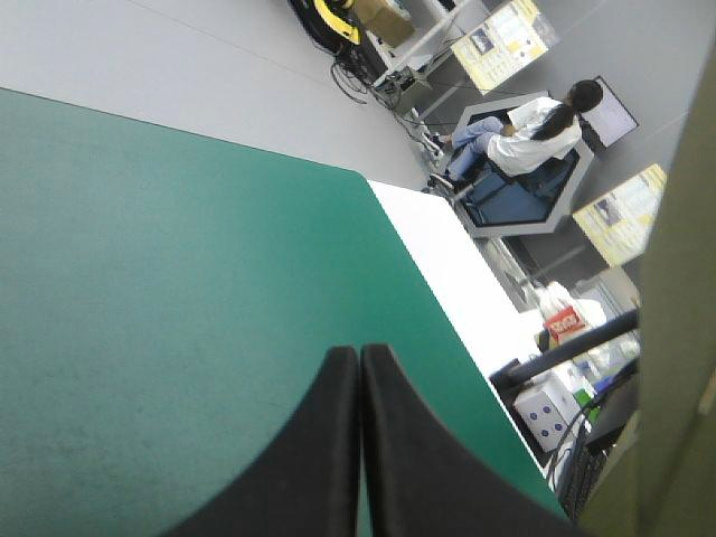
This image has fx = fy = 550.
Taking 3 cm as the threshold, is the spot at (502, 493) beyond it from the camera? yes
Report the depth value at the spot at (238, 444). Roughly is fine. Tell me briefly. The camera is 47 cm from the spot at (238, 444).
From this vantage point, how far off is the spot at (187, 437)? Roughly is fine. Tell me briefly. 43 cm, roughly.
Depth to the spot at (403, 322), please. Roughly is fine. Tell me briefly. Looks like 80 cm.
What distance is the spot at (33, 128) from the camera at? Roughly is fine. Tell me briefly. 50 cm from the camera.
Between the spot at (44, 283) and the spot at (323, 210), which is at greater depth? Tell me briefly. That's the spot at (323, 210).
